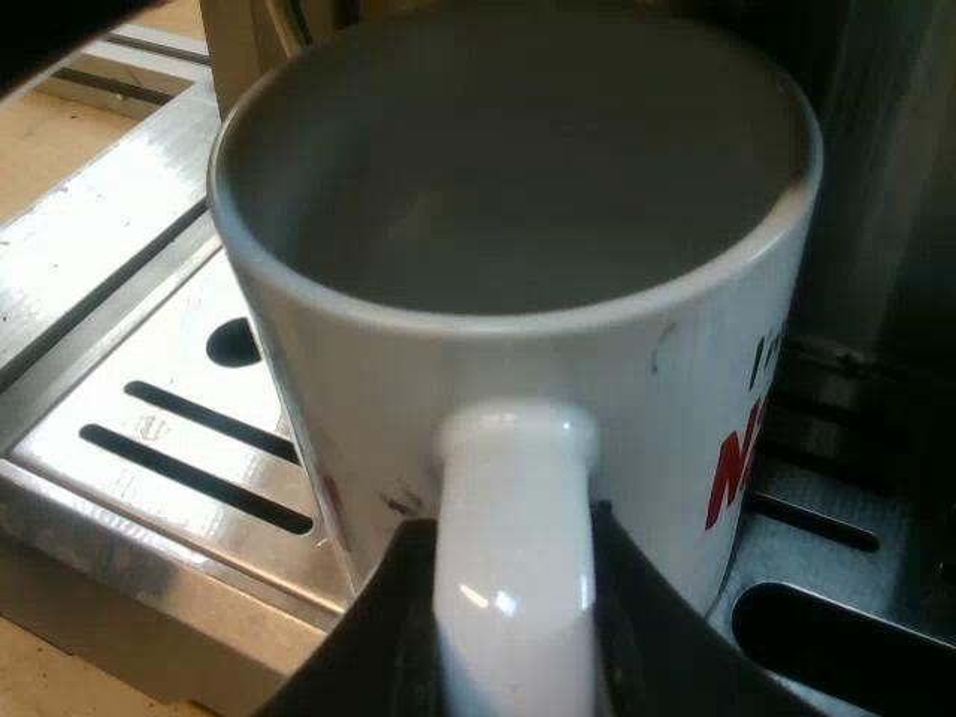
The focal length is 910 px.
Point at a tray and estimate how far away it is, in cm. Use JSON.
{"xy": [150, 374], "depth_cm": 24.3}
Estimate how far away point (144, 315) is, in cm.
26.0
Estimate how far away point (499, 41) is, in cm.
15.4
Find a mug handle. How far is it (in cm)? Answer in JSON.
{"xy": [516, 508], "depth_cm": 9.8}
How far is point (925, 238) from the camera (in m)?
0.192
